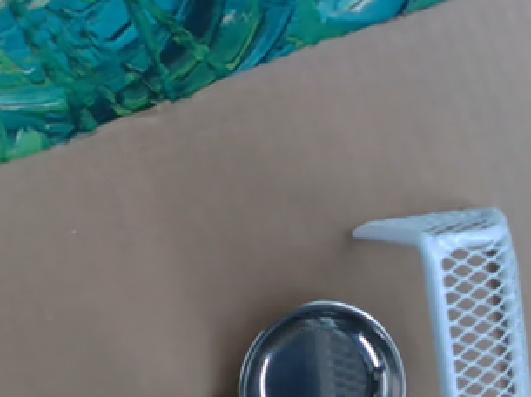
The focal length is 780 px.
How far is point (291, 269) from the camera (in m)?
0.290
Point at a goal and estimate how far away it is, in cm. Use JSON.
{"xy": [469, 342], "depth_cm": 30.0}
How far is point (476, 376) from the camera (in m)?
0.298
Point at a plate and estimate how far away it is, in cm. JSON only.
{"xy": [322, 376], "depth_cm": 28.9}
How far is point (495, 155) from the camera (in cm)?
30.6
